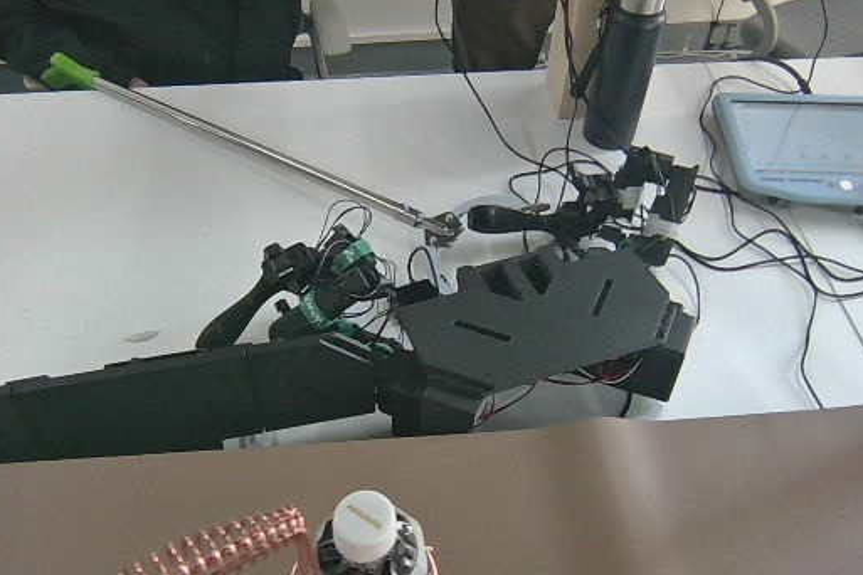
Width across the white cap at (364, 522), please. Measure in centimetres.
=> 3.0 centimetres
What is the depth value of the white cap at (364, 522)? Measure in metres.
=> 0.371 metres
